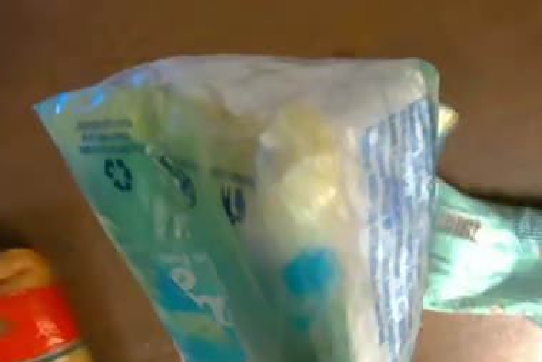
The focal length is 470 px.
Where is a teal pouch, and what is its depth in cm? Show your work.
Pixel: (518, 256)
Opposite edges: (503, 313), (528, 209)
Apparent span = √((528 − 503)² + (313 − 209)²) = 107 px
Physical span ≈ 6.5 cm
Depth = focal length × physical span / apparent span = 470 × 6.5 / 107 = 28.6 cm
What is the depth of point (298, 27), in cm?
27.3
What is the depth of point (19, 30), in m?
0.27
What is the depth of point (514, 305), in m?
0.28
